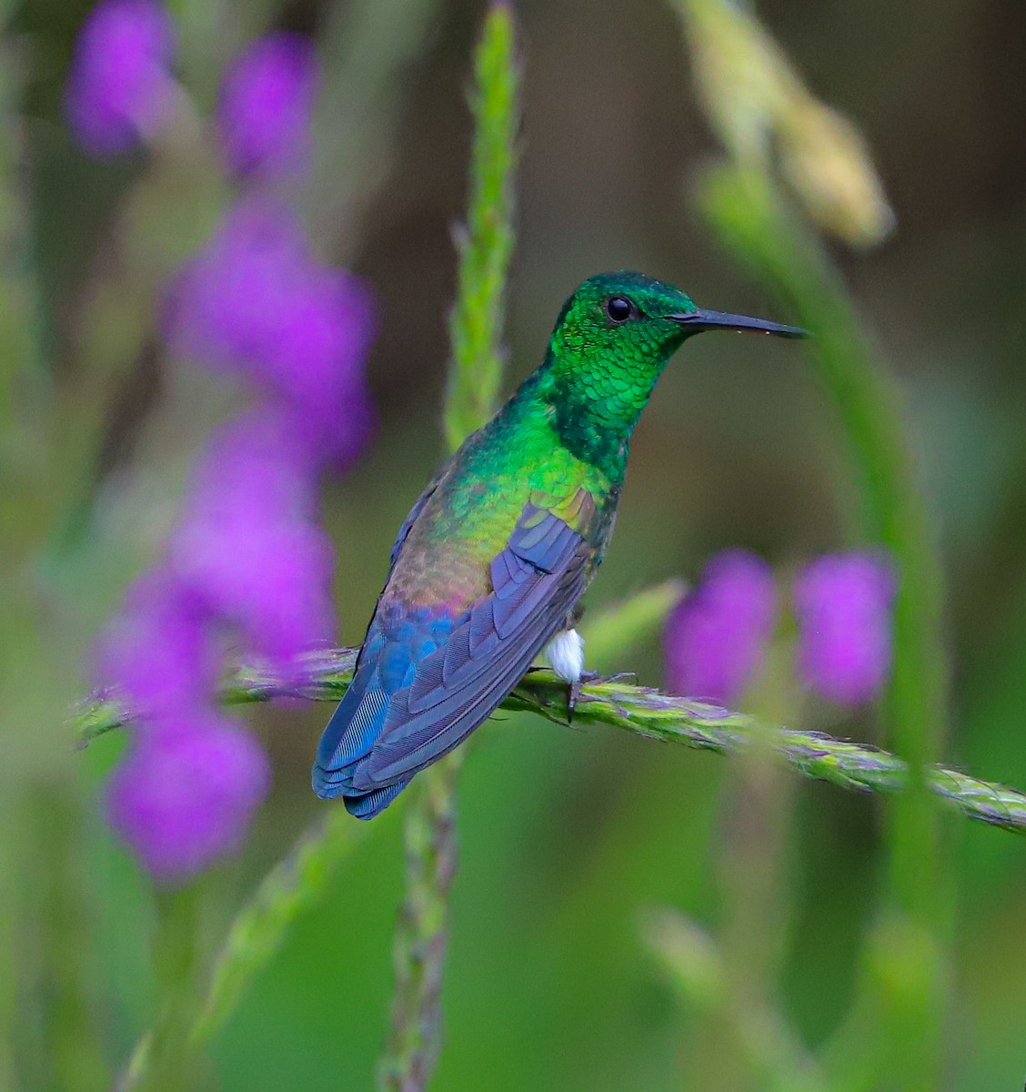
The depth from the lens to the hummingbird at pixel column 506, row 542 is 28.3 cm.
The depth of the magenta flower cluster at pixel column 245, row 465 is 24.5 cm.
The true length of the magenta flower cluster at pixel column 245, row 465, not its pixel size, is 8.9 cm.
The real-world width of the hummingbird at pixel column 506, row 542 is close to 2.3 cm.
